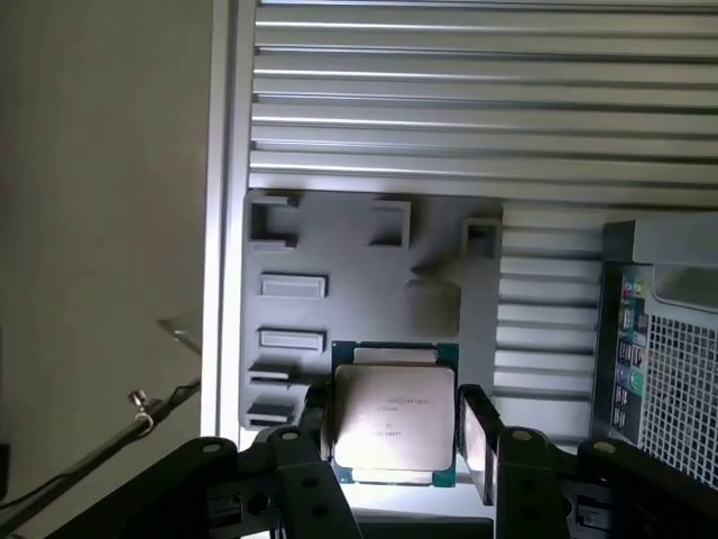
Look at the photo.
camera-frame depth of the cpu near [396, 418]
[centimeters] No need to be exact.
About 15 centimeters

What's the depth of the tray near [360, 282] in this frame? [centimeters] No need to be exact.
About 37 centimeters

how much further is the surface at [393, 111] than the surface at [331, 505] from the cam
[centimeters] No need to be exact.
About 28 centimeters

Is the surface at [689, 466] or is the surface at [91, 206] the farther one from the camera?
The surface at [91, 206]

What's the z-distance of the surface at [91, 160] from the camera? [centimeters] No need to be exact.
About 122 centimeters

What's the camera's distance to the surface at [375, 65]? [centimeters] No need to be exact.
About 36 centimeters

